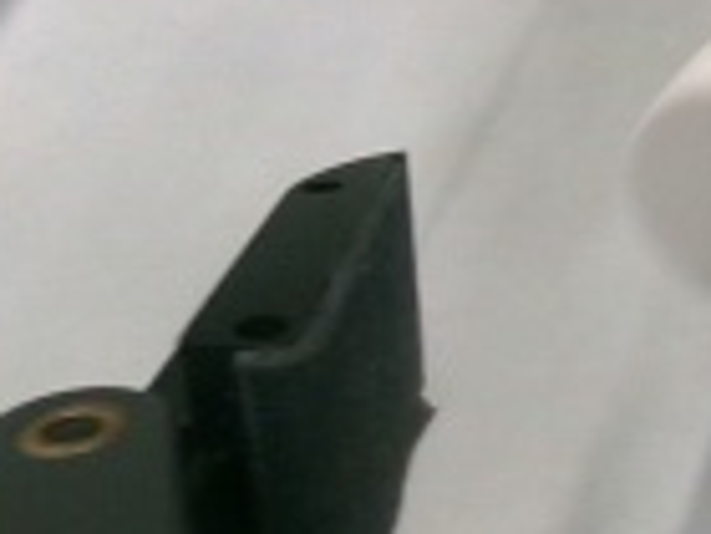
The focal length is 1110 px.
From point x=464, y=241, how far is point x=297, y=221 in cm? Approx. 9.0 cm.
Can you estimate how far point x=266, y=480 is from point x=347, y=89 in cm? Approx. 12.9 cm.
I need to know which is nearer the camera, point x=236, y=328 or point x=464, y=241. Point x=236, y=328.
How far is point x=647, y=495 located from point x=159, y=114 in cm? Approx. 10.8 cm.
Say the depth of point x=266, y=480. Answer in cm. Approx. 8.3 cm.
